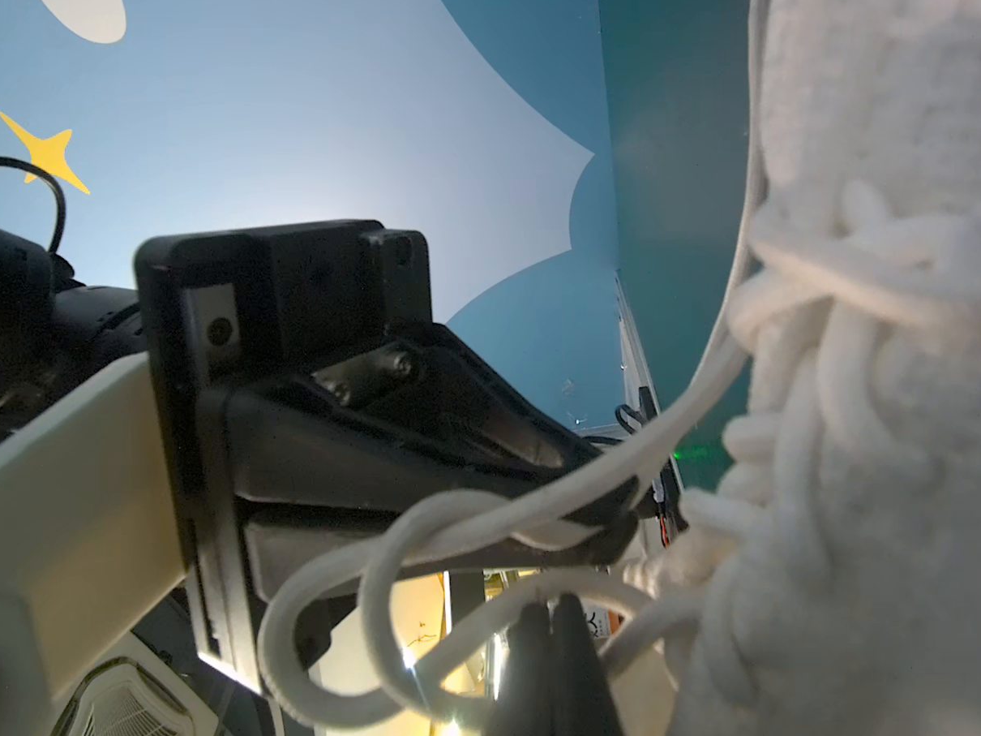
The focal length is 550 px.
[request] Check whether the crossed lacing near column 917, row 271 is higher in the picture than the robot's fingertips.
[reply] yes
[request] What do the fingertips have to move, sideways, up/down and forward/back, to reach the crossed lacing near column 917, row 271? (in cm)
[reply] 4 cm to the right; 7 cm up; 1 cm back
